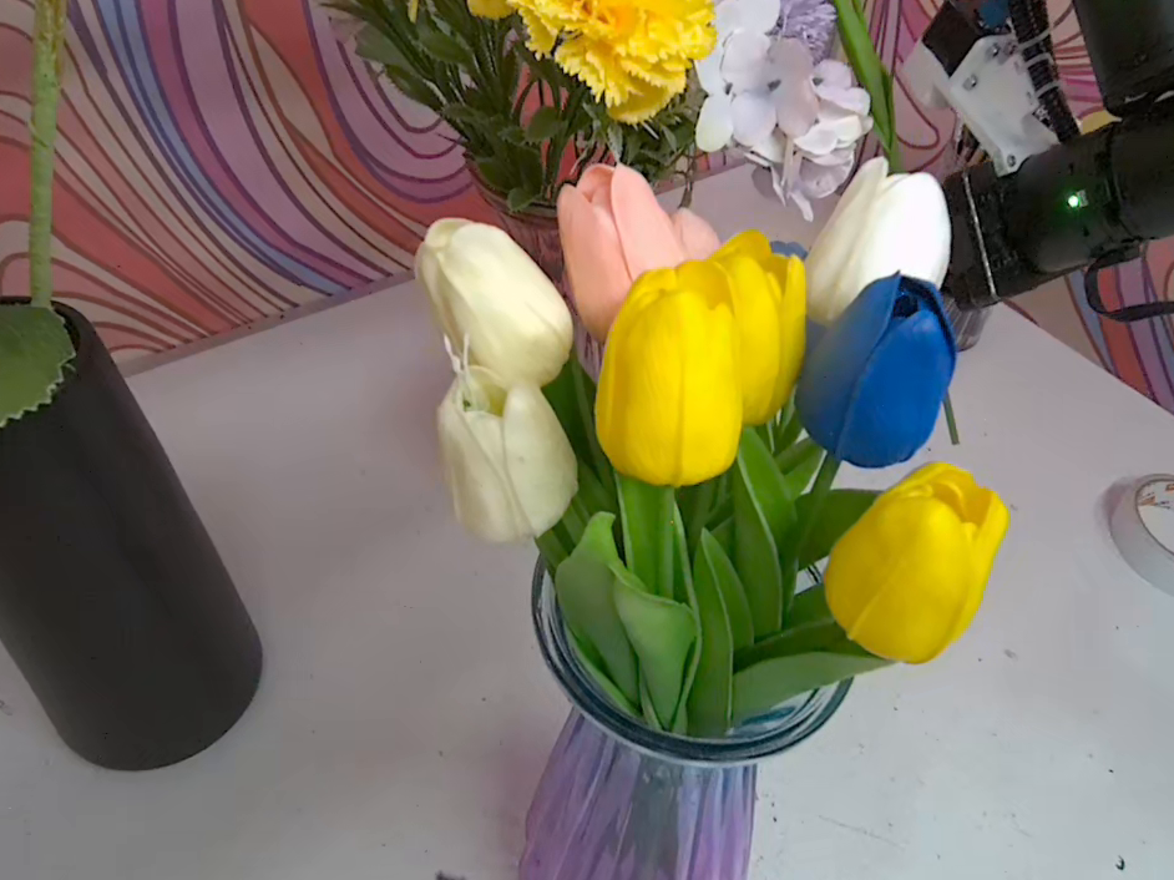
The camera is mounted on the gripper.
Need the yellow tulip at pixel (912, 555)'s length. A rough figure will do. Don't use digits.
four centimetres

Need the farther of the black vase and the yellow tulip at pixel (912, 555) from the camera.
the black vase

